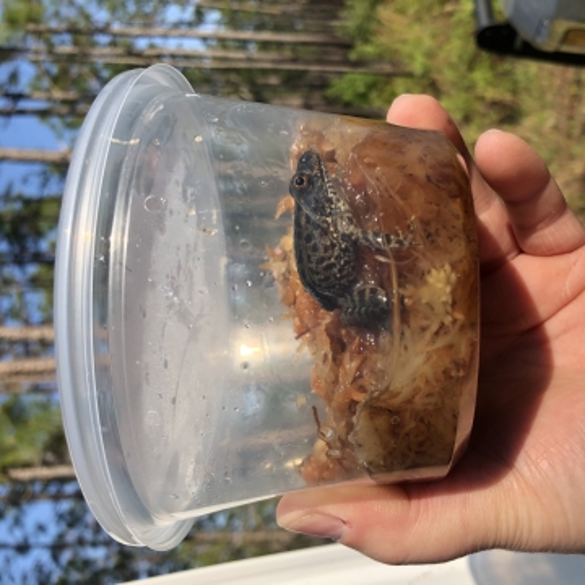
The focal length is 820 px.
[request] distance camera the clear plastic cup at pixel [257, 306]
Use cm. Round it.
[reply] About 21 cm from the camera.
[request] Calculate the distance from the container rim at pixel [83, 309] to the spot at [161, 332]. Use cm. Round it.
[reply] approx 2 cm
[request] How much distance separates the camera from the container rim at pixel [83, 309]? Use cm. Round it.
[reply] About 19 cm from the camera.
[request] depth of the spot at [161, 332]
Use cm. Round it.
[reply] Close to 20 cm.
